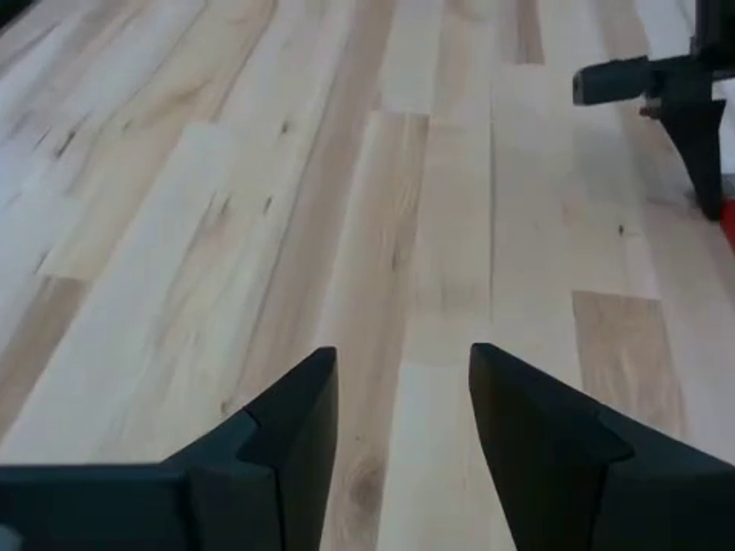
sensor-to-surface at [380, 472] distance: 22 cm
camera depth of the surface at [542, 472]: 7 cm
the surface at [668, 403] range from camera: 24 cm
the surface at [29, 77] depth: 40 cm
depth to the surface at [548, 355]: 26 cm
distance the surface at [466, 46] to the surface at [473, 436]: 35 cm
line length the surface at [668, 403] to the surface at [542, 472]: 21 cm
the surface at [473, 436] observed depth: 23 cm
